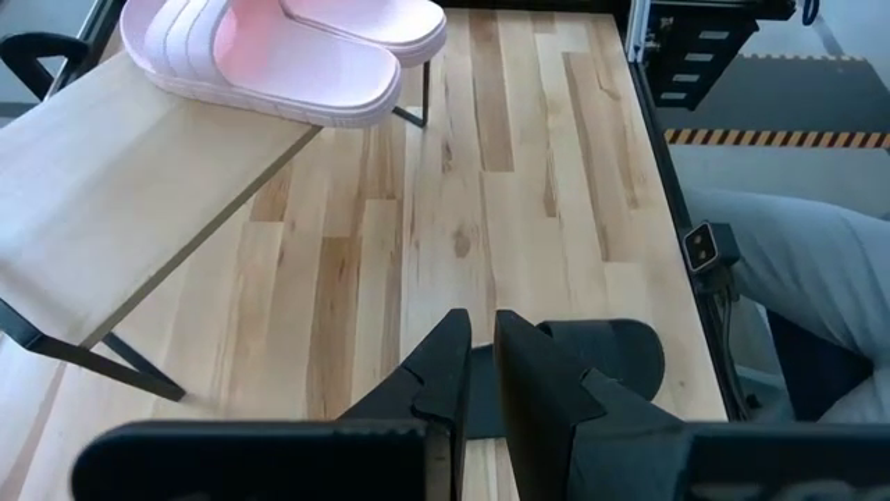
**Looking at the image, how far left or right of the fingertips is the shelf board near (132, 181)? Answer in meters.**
Left: 0.252 metres.

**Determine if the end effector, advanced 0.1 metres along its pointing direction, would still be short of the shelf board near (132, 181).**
Yep.

